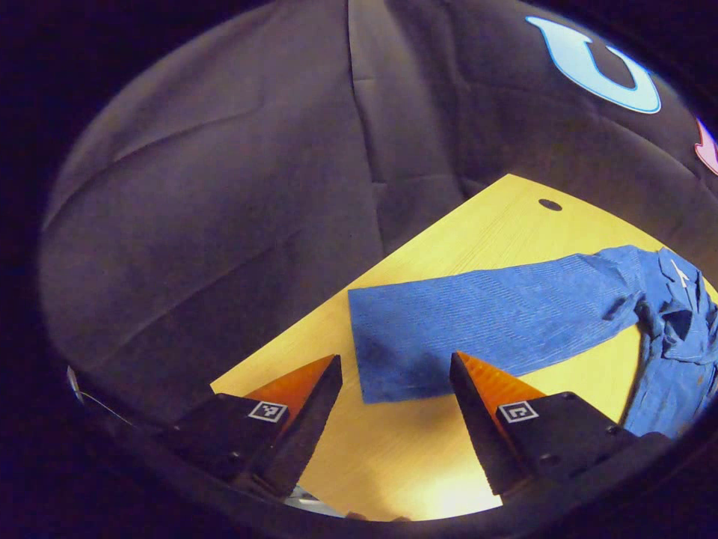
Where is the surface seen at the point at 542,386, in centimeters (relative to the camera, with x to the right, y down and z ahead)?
(13.5, 10.2, 12.0)

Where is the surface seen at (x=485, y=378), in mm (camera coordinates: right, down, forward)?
(60, 62, 95)

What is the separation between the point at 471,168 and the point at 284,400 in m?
0.628

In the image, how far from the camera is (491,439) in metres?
0.056

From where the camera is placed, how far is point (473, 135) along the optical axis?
0.432m

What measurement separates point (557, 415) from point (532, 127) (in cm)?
55.2

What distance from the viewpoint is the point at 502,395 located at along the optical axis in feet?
0.246

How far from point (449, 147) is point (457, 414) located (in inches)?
23.90

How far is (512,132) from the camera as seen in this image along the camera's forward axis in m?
0.353

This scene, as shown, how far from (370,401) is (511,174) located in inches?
22.26

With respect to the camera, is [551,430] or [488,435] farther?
[488,435]

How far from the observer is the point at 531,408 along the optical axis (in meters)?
0.055

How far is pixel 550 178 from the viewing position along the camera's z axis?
1.176 ft

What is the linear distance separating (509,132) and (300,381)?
1.928ft

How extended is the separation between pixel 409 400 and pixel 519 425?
109 millimetres

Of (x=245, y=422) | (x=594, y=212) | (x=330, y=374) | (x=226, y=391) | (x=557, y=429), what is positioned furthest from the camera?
(x=594, y=212)

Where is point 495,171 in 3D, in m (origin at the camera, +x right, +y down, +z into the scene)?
(0.314, -0.272, 0.459)

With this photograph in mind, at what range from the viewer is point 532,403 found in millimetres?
58

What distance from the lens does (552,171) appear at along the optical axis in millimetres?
345

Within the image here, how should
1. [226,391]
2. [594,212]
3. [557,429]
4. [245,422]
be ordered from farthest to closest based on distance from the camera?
[594,212]
[226,391]
[245,422]
[557,429]

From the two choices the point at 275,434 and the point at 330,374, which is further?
the point at 330,374

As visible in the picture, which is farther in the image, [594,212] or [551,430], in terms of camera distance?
[594,212]

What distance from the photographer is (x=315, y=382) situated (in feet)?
0.342
